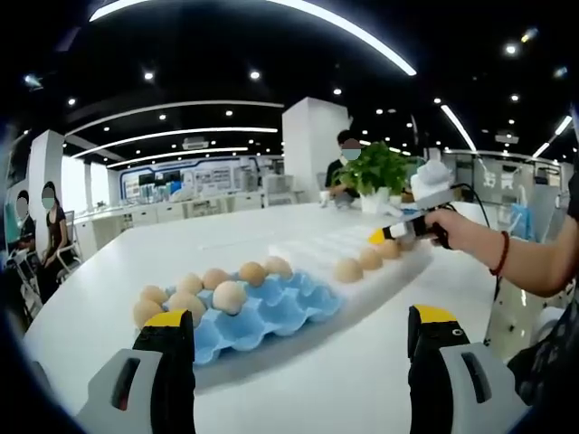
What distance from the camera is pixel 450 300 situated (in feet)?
0.641

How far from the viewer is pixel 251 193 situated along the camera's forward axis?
290.3 cm

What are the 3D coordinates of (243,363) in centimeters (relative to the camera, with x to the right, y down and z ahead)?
(-5.3, 13.8, 14.5)

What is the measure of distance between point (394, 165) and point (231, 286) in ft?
2.782

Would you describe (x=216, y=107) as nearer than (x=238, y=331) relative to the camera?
No

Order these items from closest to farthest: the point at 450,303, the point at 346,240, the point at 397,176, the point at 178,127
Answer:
the point at 450,303, the point at 346,240, the point at 397,176, the point at 178,127

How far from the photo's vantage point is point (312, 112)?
3.330 m

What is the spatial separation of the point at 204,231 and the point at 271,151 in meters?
5.609

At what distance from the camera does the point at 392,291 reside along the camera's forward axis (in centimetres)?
25.3

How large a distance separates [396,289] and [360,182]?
62.9 centimetres

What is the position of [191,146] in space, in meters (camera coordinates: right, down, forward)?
(-3.308, -2.334, 4.986)

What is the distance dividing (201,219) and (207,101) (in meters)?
3.477

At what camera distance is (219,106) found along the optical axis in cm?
354.2

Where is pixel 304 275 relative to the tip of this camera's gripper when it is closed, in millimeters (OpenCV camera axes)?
(12, 26, 139)

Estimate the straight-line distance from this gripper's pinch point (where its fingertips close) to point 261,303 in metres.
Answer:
0.089

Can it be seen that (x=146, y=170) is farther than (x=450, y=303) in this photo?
Yes

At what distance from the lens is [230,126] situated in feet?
15.799

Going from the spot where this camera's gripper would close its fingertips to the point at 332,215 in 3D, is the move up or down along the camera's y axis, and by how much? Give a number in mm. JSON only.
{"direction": "up", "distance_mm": 76}

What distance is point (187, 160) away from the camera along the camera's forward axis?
5069 millimetres

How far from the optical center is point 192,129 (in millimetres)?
4405

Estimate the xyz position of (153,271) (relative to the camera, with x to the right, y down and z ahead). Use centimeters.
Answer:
(-33.5, 11.7, 34.2)

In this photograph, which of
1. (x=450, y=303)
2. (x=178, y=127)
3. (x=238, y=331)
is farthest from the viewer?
(x=178, y=127)

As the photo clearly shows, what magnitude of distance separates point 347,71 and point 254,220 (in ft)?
10.249

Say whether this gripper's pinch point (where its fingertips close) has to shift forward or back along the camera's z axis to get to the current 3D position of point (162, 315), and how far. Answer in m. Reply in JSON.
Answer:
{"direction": "back", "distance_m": 0.041}

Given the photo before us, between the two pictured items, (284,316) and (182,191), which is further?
(182,191)

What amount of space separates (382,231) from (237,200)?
9.009 ft

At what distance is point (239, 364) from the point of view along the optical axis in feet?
0.466
